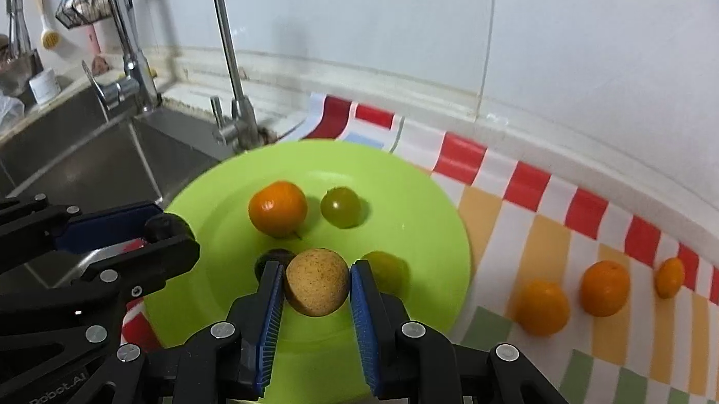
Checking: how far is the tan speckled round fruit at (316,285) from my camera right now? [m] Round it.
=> approx. 0.11m
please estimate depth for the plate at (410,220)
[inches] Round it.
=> approx. 9in
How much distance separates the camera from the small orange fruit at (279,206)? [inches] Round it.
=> approx. 8in
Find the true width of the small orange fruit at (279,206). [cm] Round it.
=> approx. 4cm
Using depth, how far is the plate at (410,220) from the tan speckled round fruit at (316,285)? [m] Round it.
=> approx. 0.13m
